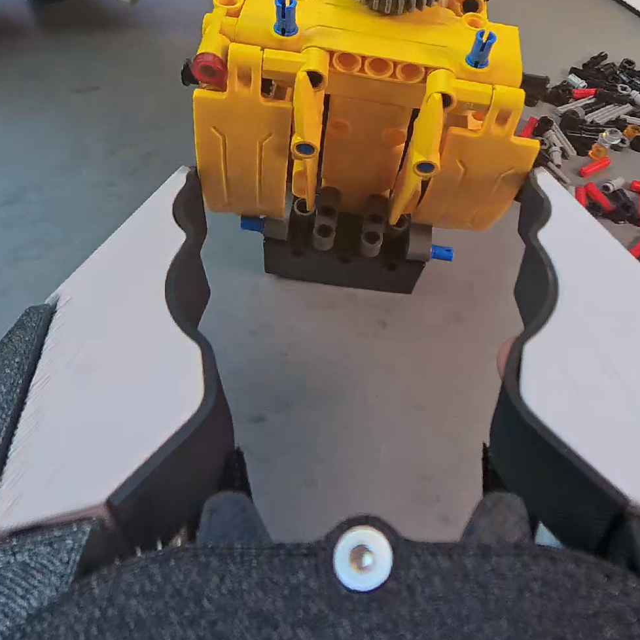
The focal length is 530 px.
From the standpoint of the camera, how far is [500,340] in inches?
7.68

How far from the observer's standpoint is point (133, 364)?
8.2 centimetres

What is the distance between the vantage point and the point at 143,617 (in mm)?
55

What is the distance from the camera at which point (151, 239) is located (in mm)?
104

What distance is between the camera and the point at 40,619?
0.06 metres

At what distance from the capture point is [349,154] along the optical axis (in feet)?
0.44

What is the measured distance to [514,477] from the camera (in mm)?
79
